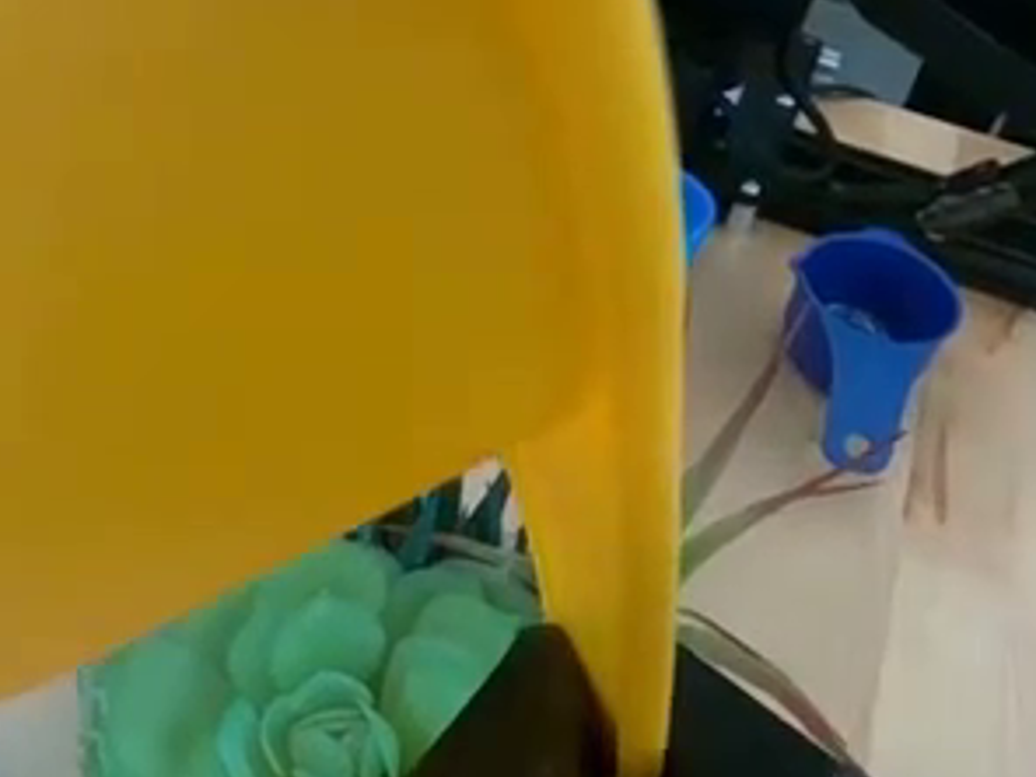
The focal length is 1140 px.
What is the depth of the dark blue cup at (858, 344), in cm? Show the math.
True size ≈ 6.9 cm
Opposite edges: (789, 309), (920, 376)
Size in pixels = sqrt((920 - 789)^2 + (376 - 309)^2) = 147 px
Depth = focal length * true size / size in pixels = 1140 * 6.9 / 147 = 53.5 cm
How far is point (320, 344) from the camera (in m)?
0.082
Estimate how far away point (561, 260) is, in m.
0.080
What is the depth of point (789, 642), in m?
0.442
